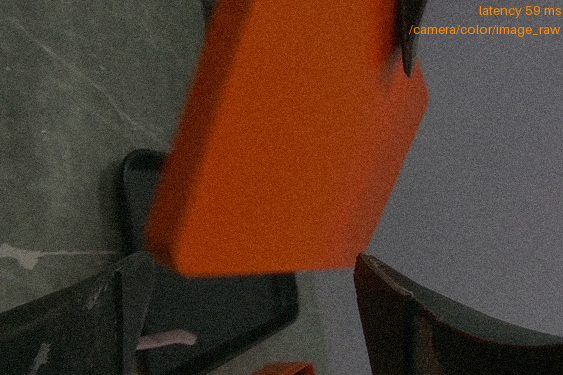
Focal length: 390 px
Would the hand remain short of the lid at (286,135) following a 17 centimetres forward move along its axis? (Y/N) N.
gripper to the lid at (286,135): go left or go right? Right.
